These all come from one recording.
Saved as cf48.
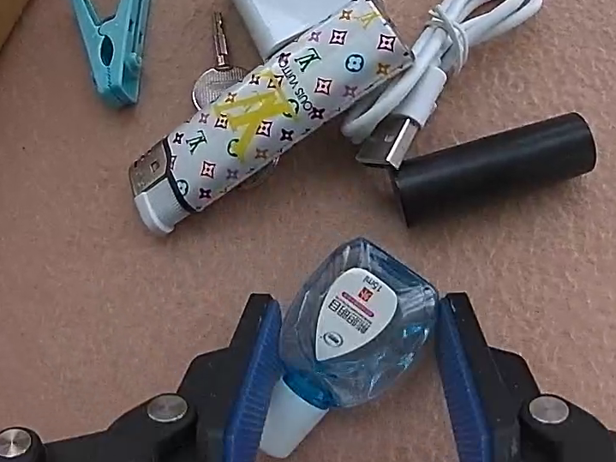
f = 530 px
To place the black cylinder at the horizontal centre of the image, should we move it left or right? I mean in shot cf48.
left
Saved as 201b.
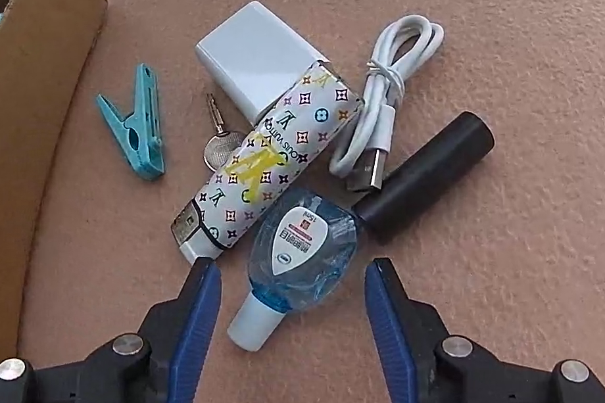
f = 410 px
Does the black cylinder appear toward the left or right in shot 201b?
right
